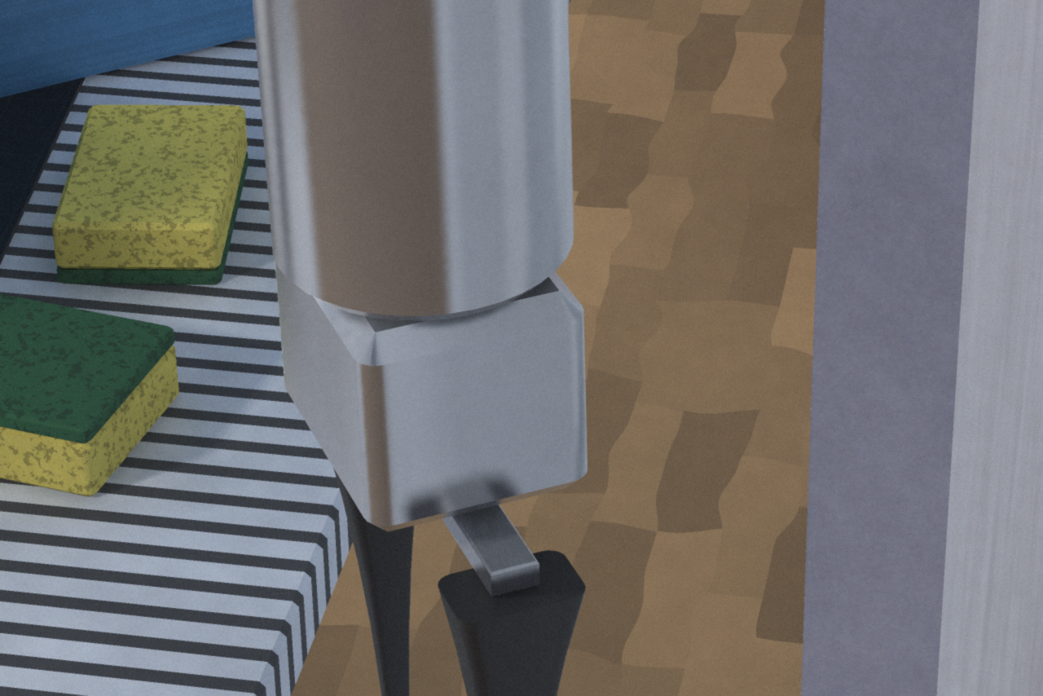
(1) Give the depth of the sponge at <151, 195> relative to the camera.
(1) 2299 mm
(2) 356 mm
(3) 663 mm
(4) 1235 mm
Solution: 4
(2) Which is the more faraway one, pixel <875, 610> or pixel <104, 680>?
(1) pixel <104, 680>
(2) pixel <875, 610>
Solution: 1
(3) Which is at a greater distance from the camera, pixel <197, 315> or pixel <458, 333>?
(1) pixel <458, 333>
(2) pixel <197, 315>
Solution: 2
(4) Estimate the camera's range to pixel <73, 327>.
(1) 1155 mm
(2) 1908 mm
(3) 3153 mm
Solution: 1
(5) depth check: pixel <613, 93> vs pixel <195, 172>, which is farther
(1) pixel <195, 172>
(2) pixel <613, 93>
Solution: 2
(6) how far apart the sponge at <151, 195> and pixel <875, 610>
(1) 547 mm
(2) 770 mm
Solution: 2
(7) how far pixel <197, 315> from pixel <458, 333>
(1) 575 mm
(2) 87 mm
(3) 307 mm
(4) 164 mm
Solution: 1
